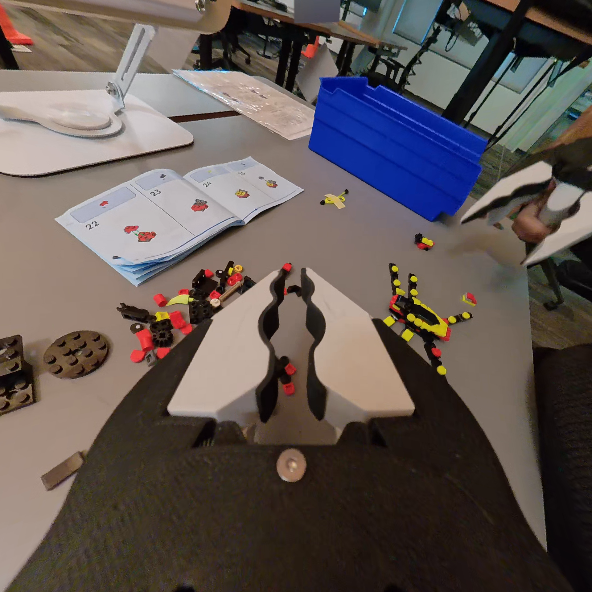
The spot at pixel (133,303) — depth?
Approximately 0.192 metres.

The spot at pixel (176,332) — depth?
Approximately 0.188 metres.

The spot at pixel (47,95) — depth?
Approximately 0.317 metres.

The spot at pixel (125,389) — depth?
Approximately 0.157 metres.

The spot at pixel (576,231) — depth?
Approximately 0.228 metres.

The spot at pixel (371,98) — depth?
Approximately 0.530 metres.

